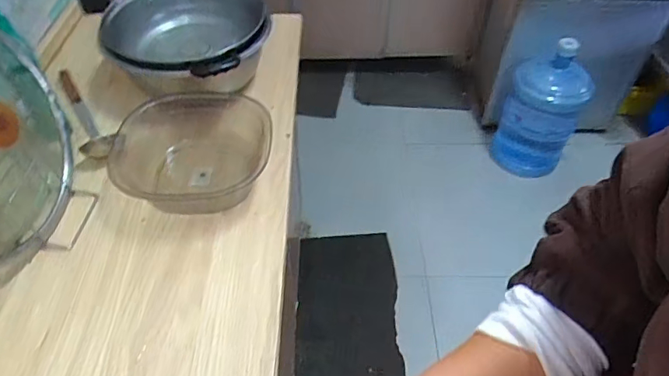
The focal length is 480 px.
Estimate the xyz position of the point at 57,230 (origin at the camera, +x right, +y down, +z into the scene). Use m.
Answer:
(-0.371, 0.057, 0.646)

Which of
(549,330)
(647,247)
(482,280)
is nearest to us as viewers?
(647,247)

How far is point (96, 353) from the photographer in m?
0.534

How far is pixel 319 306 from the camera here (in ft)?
4.179

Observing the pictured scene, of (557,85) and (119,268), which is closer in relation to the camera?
(119,268)

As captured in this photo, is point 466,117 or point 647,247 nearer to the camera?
point 647,247

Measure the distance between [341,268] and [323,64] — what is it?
3.138 feet

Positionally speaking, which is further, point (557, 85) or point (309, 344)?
point (557, 85)

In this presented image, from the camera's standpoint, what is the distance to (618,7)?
1.571 meters

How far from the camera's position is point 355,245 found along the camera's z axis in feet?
4.795

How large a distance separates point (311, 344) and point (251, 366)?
0.728 meters

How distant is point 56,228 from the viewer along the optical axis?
64.7 centimetres

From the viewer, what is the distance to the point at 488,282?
1.434 metres

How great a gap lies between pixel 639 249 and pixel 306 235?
1305 mm

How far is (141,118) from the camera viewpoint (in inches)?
29.13

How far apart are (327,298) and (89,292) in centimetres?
79.3

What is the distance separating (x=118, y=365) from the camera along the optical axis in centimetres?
53.0

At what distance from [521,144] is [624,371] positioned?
1534mm

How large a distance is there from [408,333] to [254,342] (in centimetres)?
95.6

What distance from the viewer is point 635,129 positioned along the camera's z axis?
1.903m

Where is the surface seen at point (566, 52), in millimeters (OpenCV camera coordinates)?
(713, -417, 1480)

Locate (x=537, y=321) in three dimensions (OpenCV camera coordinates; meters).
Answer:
(0.139, 0.091, 0.329)

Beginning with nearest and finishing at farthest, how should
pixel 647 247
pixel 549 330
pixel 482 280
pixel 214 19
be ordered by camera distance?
1. pixel 647 247
2. pixel 549 330
3. pixel 214 19
4. pixel 482 280
